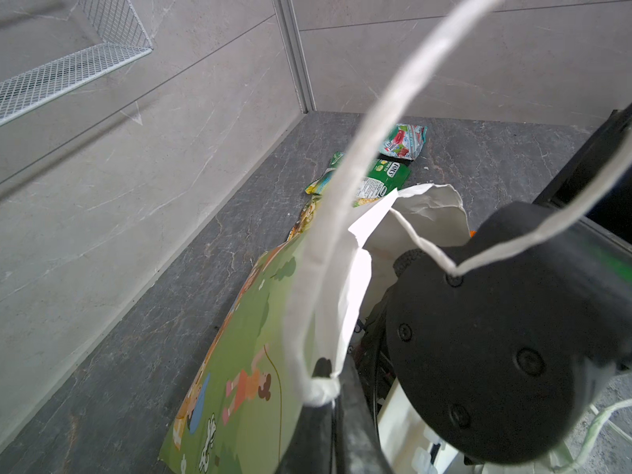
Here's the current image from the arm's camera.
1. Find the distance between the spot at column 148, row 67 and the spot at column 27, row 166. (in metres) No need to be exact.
about 0.22 metres
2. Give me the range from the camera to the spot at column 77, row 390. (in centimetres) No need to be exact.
about 41 centimetres
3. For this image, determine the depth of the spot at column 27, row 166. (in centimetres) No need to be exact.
about 36 centimetres
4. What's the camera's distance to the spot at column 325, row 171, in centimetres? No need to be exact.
about 55 centimetres
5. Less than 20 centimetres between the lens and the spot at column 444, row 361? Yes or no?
yes
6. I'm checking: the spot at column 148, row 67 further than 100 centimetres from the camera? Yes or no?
no
